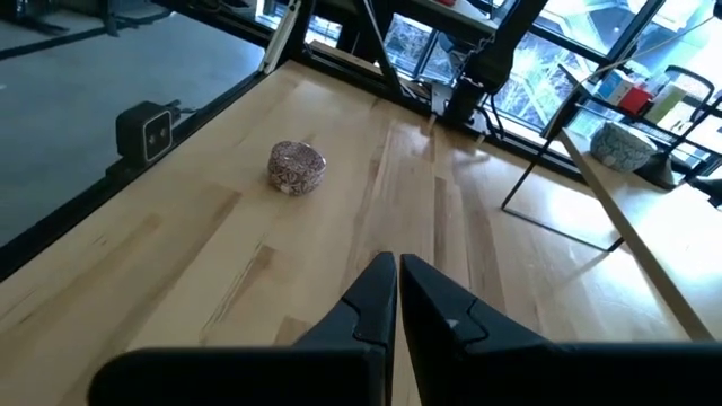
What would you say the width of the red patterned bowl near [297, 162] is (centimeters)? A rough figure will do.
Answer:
Just about 6 centimeters.
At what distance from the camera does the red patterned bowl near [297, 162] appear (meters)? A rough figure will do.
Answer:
About 0.41 meters from the camera.
